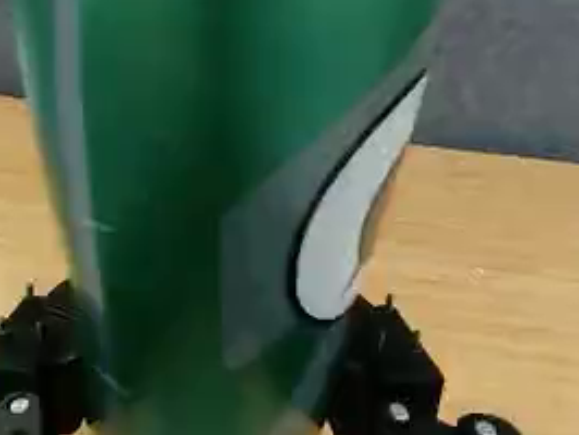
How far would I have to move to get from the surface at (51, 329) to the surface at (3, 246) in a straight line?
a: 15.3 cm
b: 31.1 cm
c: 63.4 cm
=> b
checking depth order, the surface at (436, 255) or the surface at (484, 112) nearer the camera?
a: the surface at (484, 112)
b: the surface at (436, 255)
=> b
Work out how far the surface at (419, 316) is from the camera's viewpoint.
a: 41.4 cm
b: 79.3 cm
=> a
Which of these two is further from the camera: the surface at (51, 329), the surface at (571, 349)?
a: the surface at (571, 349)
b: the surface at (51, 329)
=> a
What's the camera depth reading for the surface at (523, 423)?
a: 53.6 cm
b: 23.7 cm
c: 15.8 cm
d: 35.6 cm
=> d
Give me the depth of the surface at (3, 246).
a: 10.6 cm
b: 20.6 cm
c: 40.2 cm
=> c
